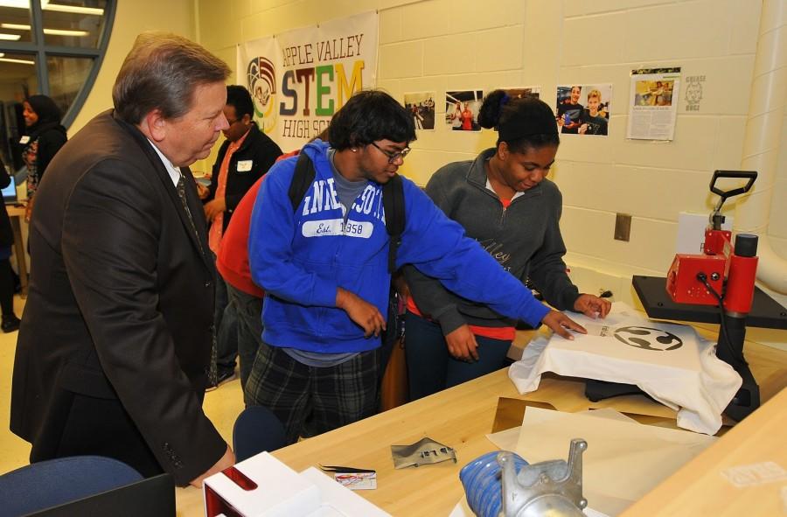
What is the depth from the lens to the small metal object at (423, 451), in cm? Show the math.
Edges: (391, 457), (453, 449)
Real size across the line of sight: about 12.2 cm
Size in pixels = sqrt((453 - 391)^2 + (457 - 449)^2) = 63 px
Focal length: about 600 px
Distance from the camera = focal length * real size / size in pixels = 600 * 12.2 / 63 = 116.2 cm
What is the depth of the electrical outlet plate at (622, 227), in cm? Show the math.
Edges: (624, 213), (621, 241)
Real size across the line of sight: about 11.3 cm
Size in pixels = sqrt((624 - 621)^2 + (241 - 213)^2) = 28 px
Distance from the camera = focal length * real size / size in pixels = 600 * 11.3 / 28 = 242.1 cm
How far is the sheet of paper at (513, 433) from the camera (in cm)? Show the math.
Edges: (487, 438), (613, 409)
Real size across the line of sight: about 26.6 cm
Size in pixels = sqrt((613 - 487)^2 + (438 - 409)^2) = 129 px
Distance from the camera = focal length * real size / size in pixels = 600 * 26.6 / 129 = 123.7 cm
